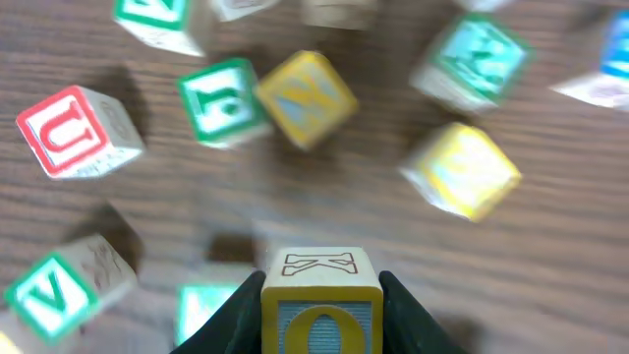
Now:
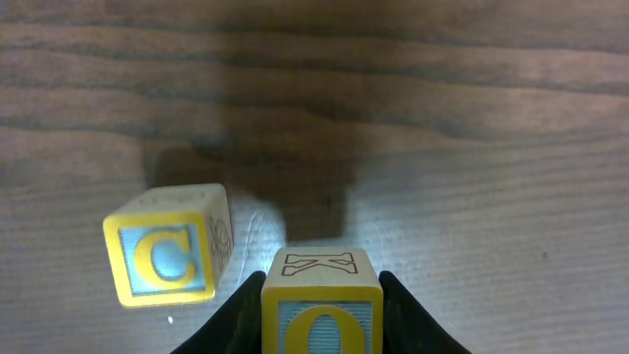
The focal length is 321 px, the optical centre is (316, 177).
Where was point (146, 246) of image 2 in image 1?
out of view
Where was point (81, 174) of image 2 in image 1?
hidden
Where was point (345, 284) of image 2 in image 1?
moved
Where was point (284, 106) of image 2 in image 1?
[525, 308]
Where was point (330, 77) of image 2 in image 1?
[558, 293]
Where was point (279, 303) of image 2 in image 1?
moved
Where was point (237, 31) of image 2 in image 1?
[505, 259]
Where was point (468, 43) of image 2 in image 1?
out of view
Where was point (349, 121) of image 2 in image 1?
[566, 323]
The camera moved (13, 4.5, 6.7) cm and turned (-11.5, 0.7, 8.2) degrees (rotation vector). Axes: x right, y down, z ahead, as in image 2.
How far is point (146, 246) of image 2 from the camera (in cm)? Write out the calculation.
Same point in image 1: out of view, so can't triangulate
Depth ≈ 9.3 cm
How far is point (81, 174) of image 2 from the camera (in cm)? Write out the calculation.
Same point in image 1: hidden, so can't triangulate
Depth ≈ 11.7 cm
